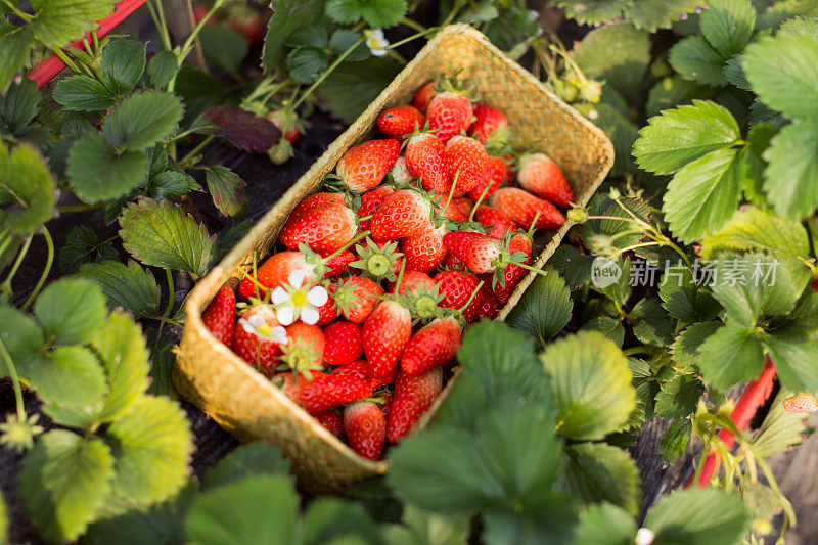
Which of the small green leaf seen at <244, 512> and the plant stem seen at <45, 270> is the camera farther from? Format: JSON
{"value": "plant stem"}
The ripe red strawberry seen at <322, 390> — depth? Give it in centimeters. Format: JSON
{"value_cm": 41.3}
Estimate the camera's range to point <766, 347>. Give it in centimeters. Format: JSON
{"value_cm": 42.2}
